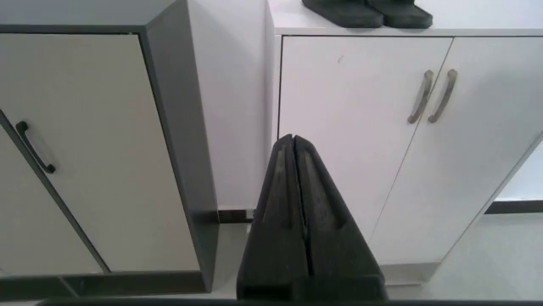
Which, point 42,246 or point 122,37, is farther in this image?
point 42,246

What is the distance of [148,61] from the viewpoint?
1.363ft

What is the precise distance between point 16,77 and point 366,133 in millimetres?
556

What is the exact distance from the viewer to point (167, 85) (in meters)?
0.48

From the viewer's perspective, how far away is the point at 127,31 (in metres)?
0.39

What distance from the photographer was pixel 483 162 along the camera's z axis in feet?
1.81

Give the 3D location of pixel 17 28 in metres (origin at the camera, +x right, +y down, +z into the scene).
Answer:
(-0.348, -0.176, 0.375)

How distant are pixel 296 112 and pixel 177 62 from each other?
0.877ft

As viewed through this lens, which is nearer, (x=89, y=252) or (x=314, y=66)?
(x=314, y=66)

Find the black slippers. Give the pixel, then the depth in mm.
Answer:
(366, 13), 386 mm

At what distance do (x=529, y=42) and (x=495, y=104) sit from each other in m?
0.10

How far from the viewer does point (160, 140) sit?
1.591ft

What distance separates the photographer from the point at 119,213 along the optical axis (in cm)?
57.7

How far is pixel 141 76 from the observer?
41.5 centimetres

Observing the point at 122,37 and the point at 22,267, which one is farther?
the point at 22,267

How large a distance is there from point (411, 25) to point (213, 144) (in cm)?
59.4

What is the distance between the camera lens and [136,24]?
38.3 cm

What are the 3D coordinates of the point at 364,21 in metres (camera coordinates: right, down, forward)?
(0.131, -0.188, 0.382)
